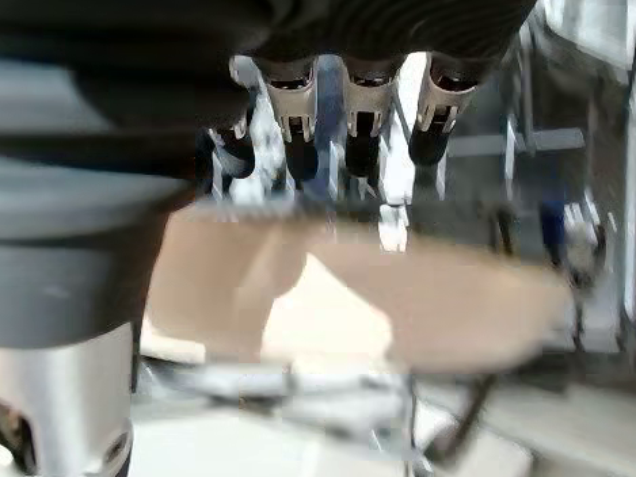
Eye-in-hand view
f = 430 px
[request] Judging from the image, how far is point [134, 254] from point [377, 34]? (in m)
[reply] 0.056 metres
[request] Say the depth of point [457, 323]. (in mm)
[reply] 111 millimetres
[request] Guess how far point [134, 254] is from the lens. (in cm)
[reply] 6.1 centimetres
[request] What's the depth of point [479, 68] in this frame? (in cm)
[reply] 11.2 centimetres
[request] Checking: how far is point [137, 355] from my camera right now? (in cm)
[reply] 7.4 centimetres
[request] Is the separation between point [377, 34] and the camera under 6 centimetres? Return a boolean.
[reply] false
